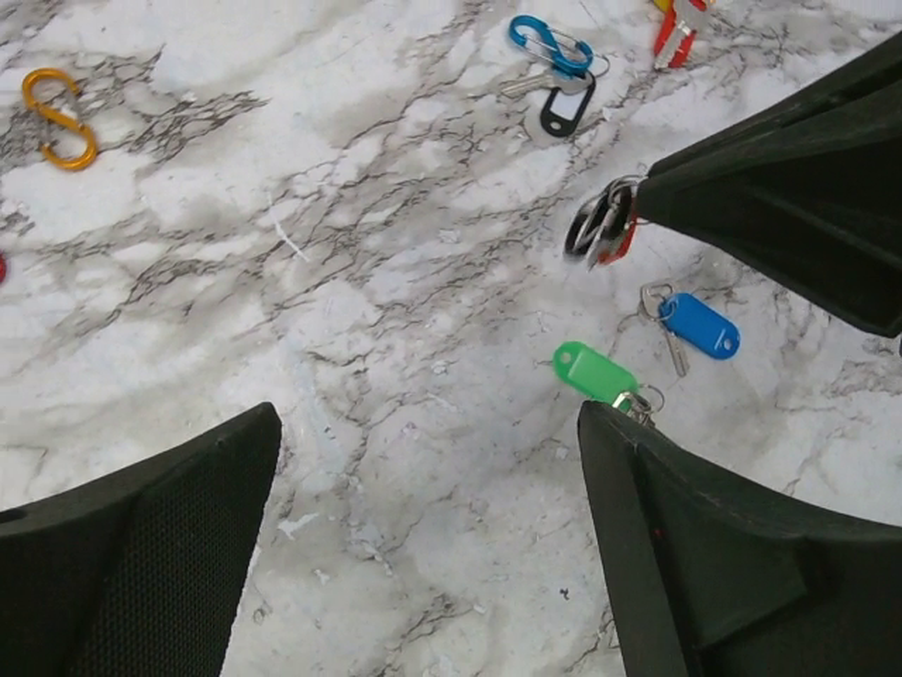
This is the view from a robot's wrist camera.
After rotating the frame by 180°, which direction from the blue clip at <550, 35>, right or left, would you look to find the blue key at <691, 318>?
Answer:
Left.
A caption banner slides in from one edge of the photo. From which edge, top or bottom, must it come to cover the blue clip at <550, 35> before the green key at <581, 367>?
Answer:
Top.
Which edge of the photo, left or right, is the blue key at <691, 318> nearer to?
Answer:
Right.
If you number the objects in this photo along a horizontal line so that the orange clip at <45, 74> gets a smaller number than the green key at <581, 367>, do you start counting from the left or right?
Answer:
Left.
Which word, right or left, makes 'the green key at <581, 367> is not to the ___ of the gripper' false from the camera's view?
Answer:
Right.
